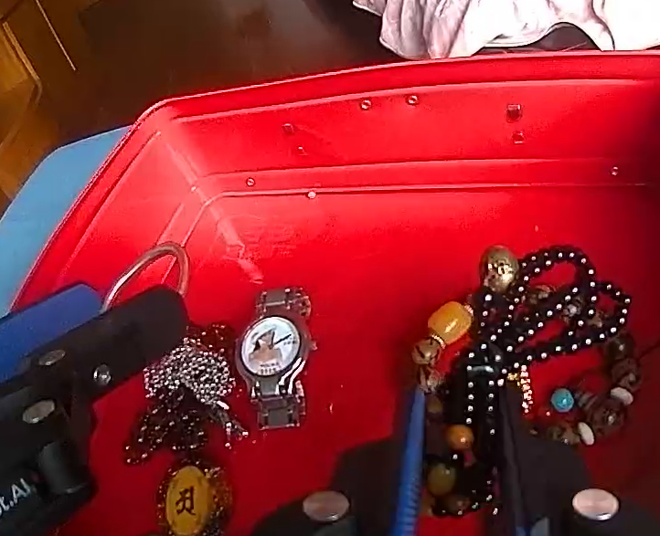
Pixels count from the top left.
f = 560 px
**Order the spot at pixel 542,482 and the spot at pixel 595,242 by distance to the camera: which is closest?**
spot at pixel 542,482

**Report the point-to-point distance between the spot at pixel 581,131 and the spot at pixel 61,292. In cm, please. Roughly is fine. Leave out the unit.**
20

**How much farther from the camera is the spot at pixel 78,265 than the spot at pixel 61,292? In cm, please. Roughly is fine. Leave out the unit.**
5

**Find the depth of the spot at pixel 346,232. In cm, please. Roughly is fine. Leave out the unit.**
26

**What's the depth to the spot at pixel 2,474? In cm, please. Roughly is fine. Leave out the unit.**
8

